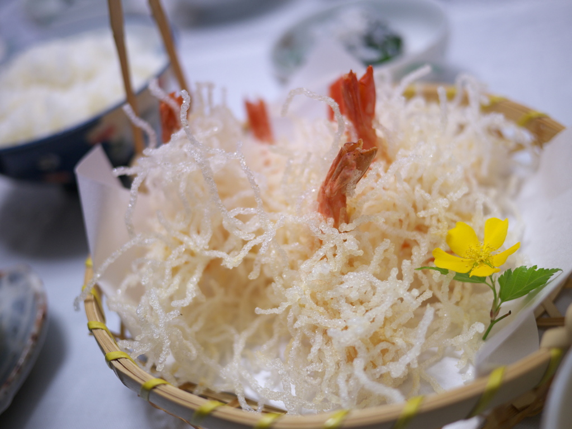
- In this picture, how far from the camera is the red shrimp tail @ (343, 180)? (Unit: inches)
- about 9.1 in
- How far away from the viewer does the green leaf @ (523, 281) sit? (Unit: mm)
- about 220 mm
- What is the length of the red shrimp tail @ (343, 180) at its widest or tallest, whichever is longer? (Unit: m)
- about 0.036 m
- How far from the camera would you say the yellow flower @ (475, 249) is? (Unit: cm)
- about 23.1 cm
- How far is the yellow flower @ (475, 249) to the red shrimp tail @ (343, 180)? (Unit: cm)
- about 6.3 cm
